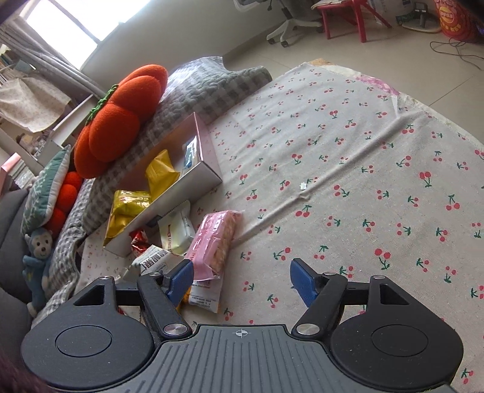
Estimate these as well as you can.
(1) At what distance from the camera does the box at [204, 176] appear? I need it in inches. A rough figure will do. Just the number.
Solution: 12
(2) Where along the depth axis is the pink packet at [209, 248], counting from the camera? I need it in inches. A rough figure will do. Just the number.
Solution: 8
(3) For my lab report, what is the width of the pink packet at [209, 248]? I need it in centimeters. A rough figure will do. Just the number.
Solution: 4
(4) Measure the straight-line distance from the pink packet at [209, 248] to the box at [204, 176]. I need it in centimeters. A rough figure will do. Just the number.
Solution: 12
